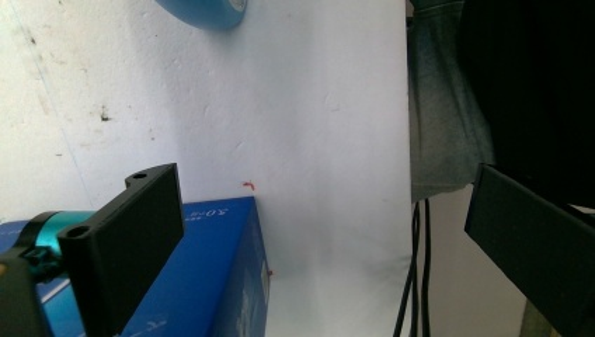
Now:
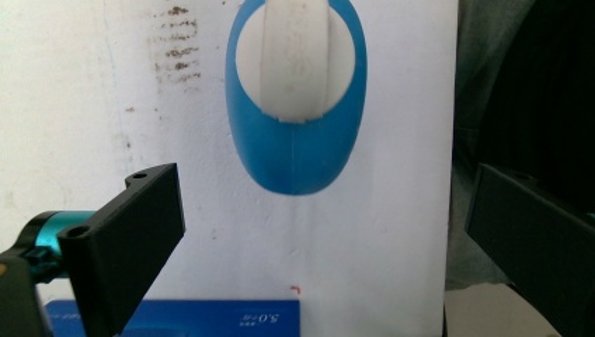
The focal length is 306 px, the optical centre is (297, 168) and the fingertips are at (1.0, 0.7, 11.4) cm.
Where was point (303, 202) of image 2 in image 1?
[241, 86]
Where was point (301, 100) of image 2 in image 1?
out of view
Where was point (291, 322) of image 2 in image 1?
[250, 221]
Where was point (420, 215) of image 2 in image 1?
[375, 85]
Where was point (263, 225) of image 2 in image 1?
[202, 117]
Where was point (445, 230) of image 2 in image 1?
[405, 101]
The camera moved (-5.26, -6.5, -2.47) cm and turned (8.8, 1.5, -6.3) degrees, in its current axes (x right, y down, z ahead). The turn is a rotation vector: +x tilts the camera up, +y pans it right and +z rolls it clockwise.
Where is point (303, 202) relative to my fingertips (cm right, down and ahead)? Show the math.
Same point in image 1: (241, 86)
Lens distortion: small
Without the rotation = (241, 86) rotated by (-8.8, -1.5, 6.3) degrees = (241, 129)
Shift in y = 129 - 202 = -73 px
Pixels from centre = 129 - 168 = -39 px
Depth = (focal length × move down - pixels from centre × move ahead) / shift = (306 × (-6.5) - (-39) × (-2.47)) / (-73) = (-1989 - 96.33) / (-73) = -2085.33 / (-73) = 28.6 cm
Right of the camera = (x - centre x) × depth / focal length = (303 - 297) × 28.6 / 306 = 0.6 cm
Down from the camera = (y - centre y) × depth / focal length = (202 - 168) × 28.6 / 306 = 3.2 cm
Offset = (right, down, depth) - fingertips = (0.6, 3.2, 28.6) - (1.0, 0.7, 11.4) = (-0.4, 2.5, 17.2) cm
Between the fingers? no
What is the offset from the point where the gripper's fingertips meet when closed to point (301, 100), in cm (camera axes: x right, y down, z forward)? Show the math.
Same point in image 1: out of view, so can't triangulate
Estimated depth ≈ 12.3 cm
Right of the camera = (x - centre x) × depth / focal length = (301 - 297) × 12.3 / 306 = 0.2 cm
Down from the camera = (y - centre y) × depth / focal length = (100 - 168) × 12.3 / 306 = -2.7 cm
Offset = (right, down, depth) - fingertips = (0.2, -2.7, 12.3) - (1.0, 0.7, 11.4) = (-0.8, -3.4, 0.9) cm
Between the fingers? no
